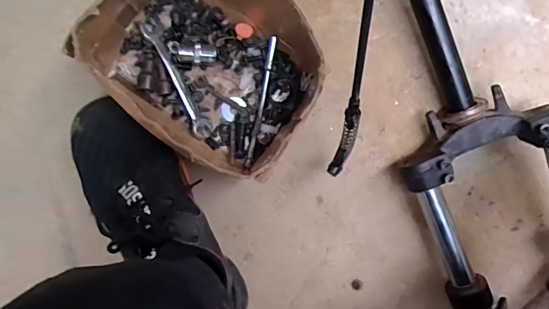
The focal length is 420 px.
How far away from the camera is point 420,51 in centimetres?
47.2

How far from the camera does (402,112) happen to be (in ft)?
1.540

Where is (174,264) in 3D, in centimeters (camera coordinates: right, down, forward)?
(-7.2, 8.0, 30.5)

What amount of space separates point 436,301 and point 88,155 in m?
0.415

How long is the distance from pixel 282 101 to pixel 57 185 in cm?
25.6

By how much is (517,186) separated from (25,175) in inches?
21.69

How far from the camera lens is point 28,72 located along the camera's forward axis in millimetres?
441

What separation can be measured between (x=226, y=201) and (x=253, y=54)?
0.162m

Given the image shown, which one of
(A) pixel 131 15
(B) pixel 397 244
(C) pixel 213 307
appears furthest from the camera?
(B) pixel 397 244

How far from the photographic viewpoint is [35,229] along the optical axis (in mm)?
460

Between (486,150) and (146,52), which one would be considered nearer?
(146,52)

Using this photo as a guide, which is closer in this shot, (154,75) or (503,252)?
(154,75)

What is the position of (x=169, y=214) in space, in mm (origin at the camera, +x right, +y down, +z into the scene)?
(-92, 53, 373)

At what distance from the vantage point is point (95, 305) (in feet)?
0.745

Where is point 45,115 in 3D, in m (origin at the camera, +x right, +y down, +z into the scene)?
(-0.243, -0.041, 0.447)

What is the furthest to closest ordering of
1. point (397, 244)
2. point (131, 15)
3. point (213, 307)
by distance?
1. point (397, 244)
2. point (131, 15)
3. point (213, 307)

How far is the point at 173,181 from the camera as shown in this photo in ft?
1.303

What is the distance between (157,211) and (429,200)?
0.279 meters

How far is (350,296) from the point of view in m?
0.485

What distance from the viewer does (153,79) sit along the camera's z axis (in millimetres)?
440

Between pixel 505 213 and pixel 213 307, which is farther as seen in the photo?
pixel 505 213

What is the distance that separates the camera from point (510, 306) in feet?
1.619

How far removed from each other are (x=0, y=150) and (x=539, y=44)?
23.68 inches
